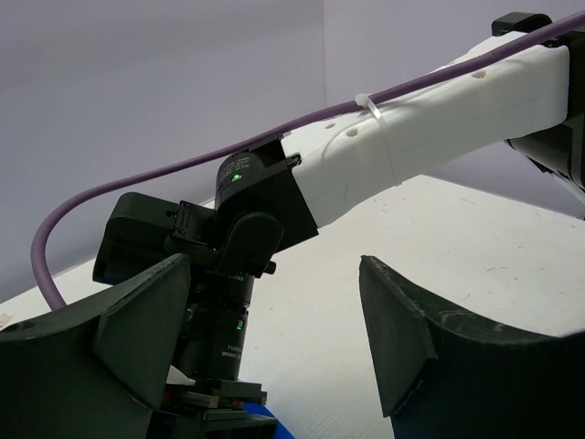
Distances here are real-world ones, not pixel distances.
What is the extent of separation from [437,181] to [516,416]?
2.701ft

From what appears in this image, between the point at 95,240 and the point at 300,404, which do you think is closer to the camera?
the point at 300,404

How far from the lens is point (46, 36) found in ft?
1.795

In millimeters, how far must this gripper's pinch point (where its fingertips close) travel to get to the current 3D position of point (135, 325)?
63

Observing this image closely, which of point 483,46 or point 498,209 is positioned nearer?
point 483,46

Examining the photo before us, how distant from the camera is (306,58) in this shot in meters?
0.928

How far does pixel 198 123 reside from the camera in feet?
2.567

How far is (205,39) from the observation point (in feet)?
2.377

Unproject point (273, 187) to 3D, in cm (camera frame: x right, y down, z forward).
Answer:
(-0.7, -2.2, 22.8)

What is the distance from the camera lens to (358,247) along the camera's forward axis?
2.088 feet

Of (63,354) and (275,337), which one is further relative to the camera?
(275,337)

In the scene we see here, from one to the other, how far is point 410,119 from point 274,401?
0.344 m

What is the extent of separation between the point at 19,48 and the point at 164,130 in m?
0.261

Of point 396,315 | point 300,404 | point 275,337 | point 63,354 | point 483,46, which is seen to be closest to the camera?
point 63,354

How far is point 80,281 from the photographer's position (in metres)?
0.630

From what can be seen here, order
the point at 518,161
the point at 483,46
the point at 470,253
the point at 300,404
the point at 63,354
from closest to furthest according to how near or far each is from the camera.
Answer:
the point at 63,354
the point at 483,46
the point at 300,404
the point at 470,253
the point at 518,161

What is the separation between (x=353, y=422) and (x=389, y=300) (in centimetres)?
34.5

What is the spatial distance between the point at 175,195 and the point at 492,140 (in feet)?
2.256

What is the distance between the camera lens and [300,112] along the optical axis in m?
0.982

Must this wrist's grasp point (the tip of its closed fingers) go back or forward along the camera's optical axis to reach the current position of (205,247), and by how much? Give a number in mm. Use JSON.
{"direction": "forward", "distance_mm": 104}

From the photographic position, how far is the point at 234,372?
261 mm

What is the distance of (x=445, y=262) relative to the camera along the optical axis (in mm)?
580

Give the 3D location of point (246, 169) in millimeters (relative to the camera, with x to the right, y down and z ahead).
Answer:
(-27, -36, 245)

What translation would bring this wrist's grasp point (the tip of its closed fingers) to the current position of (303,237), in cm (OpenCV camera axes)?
(1.7, -0.7, 10.0)

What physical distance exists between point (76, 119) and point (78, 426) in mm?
665

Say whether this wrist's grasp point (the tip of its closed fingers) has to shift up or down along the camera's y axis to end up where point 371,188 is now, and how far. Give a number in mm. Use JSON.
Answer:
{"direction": "up", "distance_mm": 40}

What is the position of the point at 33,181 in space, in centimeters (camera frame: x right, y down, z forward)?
(-42.9, -7.0, 60.4)
